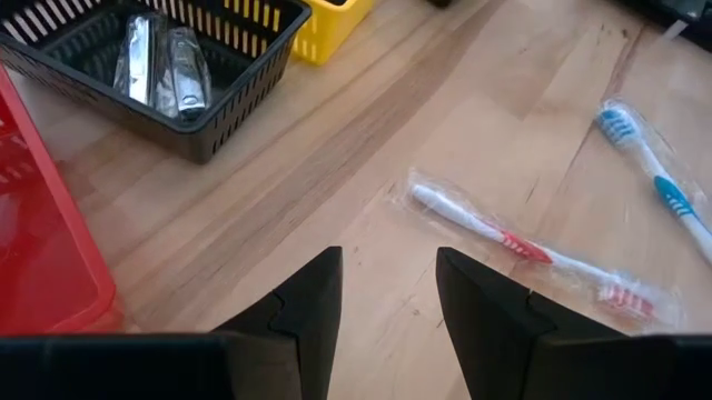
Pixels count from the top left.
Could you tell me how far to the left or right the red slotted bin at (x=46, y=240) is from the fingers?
left 15.7 cm

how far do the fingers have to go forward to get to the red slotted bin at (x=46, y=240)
about 5.5 cm

